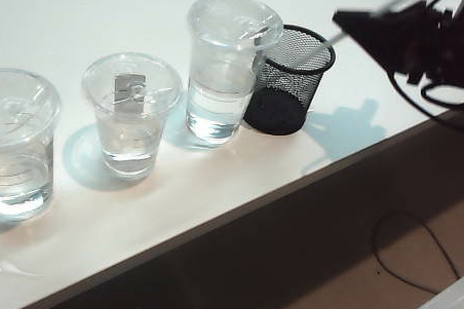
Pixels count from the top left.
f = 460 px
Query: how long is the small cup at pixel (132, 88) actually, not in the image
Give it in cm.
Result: 11.9 centimetres
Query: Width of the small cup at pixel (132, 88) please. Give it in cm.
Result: 7.8 centimetres
